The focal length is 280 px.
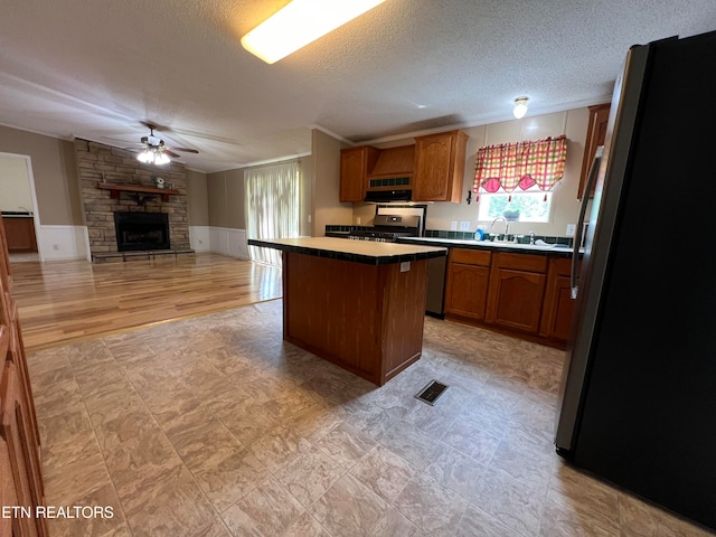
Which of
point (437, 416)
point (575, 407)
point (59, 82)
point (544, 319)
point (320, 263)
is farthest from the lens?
point (59, 82)

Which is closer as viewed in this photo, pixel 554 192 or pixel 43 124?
pixel 554 192

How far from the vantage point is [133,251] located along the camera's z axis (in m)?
6.74

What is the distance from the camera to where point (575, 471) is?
1316mm

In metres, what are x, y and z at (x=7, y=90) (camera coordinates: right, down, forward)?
(-4.48, -2.28, 3.61)

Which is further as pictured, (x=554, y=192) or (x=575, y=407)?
(x=554, y=192)

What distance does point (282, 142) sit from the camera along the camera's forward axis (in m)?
4.87

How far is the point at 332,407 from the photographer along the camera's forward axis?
1693mm

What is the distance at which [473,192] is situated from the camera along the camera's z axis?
3527mm

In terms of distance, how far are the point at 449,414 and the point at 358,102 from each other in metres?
3.14

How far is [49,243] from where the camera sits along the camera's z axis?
590 cm

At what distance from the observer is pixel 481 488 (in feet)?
3.97

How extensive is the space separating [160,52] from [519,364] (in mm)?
4010

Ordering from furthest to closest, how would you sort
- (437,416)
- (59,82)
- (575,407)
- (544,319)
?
1. (59,82)
2. (544,319)
3. (437,416)
4. (575,407)

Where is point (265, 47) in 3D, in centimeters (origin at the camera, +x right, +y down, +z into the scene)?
(-68, -163, 208)

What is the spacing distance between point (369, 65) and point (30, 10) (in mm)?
2486

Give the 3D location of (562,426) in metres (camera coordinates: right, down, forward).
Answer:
(0.99, 0.77, 1.37)

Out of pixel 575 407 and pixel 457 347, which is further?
pixel 457 347

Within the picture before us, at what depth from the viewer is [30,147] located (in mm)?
5539

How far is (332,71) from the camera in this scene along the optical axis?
2555 mm

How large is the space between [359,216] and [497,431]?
367 centimetres

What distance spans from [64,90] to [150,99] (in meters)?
1.06

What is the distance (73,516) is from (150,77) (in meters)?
3.58
